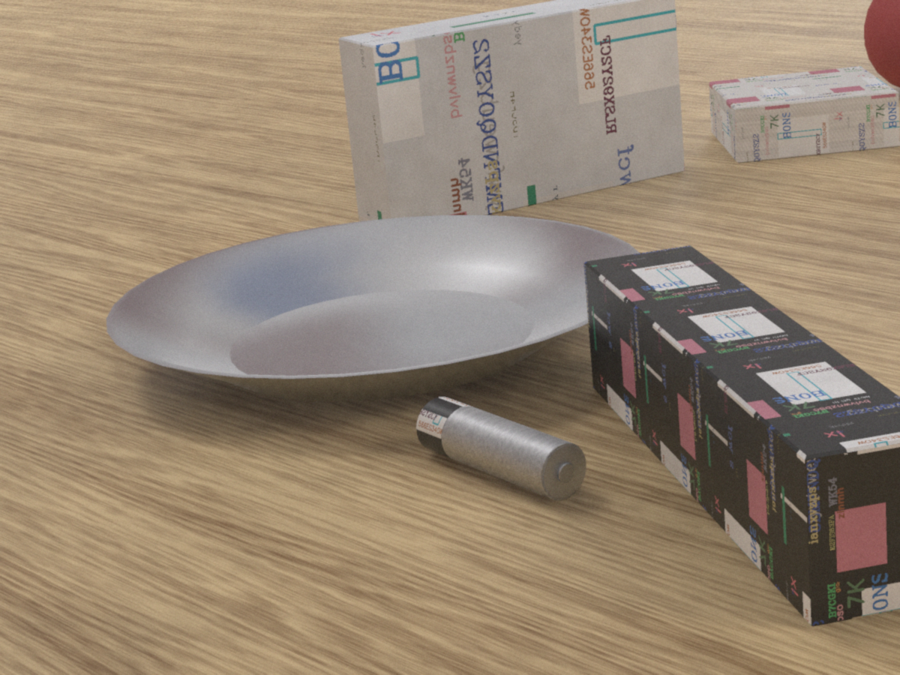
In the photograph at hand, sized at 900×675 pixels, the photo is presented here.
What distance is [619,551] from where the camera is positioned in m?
0.546

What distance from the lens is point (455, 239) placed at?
0.821 meters

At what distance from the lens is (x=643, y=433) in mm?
621

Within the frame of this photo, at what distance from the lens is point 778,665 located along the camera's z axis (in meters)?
0.474

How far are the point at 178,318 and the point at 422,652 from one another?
0.294 metres

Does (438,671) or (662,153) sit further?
(662,153)

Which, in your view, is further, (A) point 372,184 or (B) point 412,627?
(A) point 372,184

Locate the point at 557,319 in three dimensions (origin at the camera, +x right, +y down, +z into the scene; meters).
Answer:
(0.041, -0.007, 0.732)

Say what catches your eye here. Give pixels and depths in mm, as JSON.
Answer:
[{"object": "plate", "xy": [367, 305], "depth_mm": 787}, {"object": "battery", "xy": [502, 448], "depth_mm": 593}]

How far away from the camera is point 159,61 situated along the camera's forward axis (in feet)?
4.821

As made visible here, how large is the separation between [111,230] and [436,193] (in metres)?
0.177

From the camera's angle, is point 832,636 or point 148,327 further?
point 148,327

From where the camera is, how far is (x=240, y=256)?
0.814 meters

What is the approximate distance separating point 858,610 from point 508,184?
0.463 m

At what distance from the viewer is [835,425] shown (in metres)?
0.494

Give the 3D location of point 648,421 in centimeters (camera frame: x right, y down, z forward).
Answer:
(6.4, 2.7, 61.2)

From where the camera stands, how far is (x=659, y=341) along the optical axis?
23.07 inches

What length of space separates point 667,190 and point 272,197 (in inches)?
8.29
